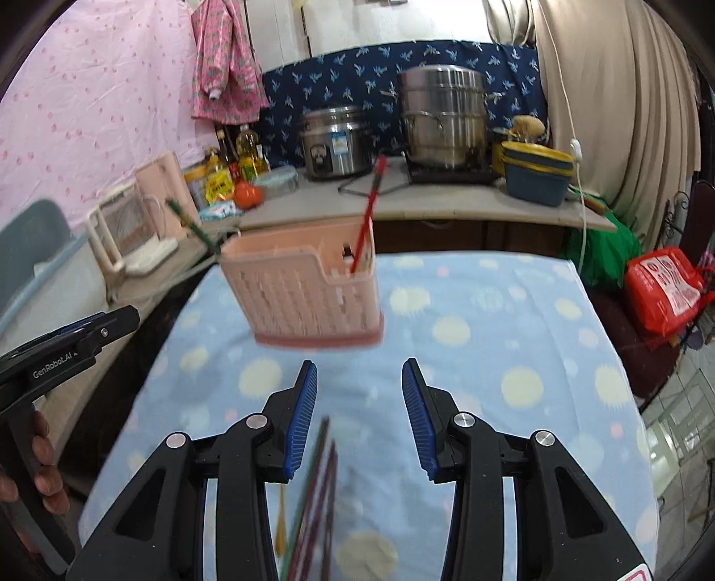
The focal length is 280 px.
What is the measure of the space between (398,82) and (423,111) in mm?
141

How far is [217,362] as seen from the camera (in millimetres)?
363

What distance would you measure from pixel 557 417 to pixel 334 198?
72.6 cm

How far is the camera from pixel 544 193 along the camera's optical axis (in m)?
0.56

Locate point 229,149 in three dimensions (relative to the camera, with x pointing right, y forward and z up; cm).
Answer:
(-53.4, 92.8, 62.5)

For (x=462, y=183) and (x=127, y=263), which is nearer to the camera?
(x=127, y=263)

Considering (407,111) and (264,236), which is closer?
(264,236)

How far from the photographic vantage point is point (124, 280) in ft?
1.70

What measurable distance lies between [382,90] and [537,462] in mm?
1200

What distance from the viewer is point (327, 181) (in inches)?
35.62

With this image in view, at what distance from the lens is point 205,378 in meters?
0.34

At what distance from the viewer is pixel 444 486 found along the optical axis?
201mm

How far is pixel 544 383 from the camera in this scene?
25.6cm

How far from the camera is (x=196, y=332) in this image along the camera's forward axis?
0.42 meters

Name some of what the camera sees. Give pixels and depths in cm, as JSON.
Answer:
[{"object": "pink slotted plastic holder", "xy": [309, 295], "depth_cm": 31.1}, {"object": "dotted blue cloth", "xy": [492, 322], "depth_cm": 34.6}]

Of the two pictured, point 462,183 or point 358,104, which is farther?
point 358,104

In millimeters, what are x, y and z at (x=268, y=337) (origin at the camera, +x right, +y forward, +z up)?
(-127, 371, -52)

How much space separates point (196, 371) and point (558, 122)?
4.177ft
